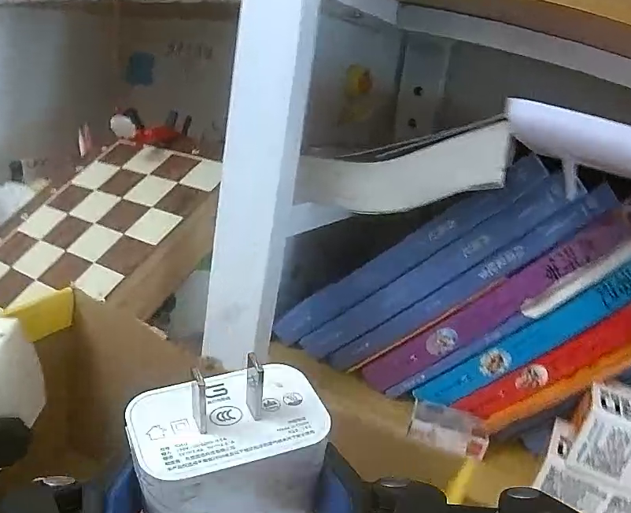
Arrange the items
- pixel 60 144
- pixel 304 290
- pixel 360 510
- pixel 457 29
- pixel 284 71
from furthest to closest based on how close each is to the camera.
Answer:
1. pixel 60 144
2. pixel 304 290
3. pixel 457 29
4. pixel 284 71
5. pixel 360 510

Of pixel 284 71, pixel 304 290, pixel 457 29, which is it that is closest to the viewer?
pixel 284 71

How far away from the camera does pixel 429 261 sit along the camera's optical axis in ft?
1.30

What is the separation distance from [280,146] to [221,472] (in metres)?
0.24

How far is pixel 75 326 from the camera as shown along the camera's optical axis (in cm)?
32.3

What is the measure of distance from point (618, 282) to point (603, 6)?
0.555 feet

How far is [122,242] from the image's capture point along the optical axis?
0.39m

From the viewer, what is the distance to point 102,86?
2.405ft

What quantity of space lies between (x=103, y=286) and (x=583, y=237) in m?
0.31

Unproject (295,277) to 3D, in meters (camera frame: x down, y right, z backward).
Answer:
(0.015, -0.015, -0.435)

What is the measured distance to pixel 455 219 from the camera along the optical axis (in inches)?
15.24

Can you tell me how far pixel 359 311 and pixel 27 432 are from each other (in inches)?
11.47

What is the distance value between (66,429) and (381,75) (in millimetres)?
396

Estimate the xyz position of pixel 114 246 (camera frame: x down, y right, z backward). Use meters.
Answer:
(-0.008, -0.139, -0.392)

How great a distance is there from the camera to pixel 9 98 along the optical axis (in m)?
0.61

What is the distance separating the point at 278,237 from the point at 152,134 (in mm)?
189

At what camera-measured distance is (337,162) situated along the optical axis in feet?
1.19

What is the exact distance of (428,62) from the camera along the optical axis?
560 millimetres

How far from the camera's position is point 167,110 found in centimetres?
74.1

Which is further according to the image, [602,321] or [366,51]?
[366,51]

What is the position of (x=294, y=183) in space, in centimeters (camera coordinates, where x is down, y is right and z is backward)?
(-4.3, -1.2, -34.5)

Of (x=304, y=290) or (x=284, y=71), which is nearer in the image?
(x=284, y=71)

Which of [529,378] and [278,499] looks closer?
[278,499]
